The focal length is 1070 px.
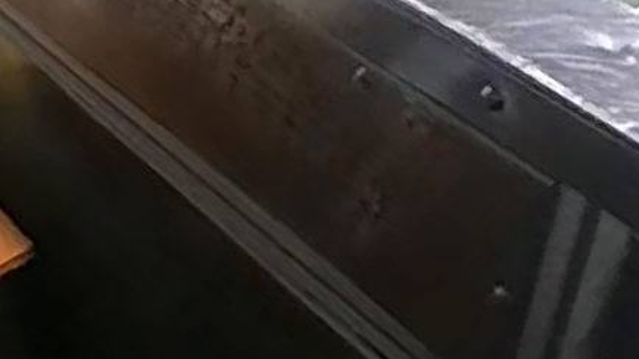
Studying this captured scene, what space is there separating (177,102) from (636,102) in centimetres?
30.7

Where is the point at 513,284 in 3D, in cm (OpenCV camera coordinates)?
(7.7, 4.2, 42.9)

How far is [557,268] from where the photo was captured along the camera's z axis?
406 mm

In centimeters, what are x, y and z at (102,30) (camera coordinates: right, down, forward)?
(-12.8, -8.8, 63.0)

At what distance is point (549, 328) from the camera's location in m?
0.42

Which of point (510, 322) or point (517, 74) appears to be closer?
point (517, 74)

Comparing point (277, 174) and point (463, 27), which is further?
point (277, 174)

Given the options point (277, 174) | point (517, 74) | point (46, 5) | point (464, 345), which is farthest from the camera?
point (46, 5)

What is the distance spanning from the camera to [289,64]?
48.0 centimetres

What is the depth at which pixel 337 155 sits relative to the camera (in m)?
0.48

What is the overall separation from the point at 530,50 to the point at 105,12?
0.31 meters

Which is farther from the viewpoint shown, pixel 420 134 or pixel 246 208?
pixel 246 208

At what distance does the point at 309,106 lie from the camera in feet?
1.59

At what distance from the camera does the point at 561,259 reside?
1.315ft

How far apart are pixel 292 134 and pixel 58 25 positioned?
9.47 inches

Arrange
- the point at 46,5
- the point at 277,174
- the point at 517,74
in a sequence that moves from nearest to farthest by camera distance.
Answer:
the point at 517,74 → the point at 277,174 → the point at 46,5

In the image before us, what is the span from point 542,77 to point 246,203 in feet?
0.82

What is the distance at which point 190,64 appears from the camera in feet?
1.85

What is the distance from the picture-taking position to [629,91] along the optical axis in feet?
1.19

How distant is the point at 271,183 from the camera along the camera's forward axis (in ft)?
1.81

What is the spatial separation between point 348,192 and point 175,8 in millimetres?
137

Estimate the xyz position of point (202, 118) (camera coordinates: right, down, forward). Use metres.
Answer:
(-0.064, -0.033, 0.585)

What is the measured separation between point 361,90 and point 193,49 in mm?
135
